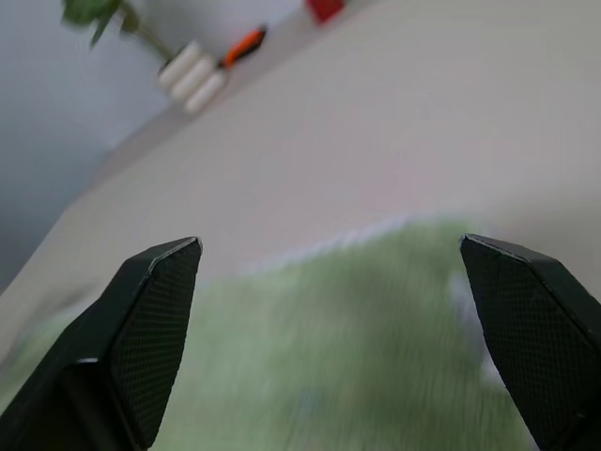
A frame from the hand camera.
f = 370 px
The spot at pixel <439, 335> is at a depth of 141 millimeters.
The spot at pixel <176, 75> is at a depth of 572 millimeters.
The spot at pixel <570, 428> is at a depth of 61 millimeters.
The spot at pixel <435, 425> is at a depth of 123 millimeters.
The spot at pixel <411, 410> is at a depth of 131 millimeters.
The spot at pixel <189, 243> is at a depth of 93 millimeters.
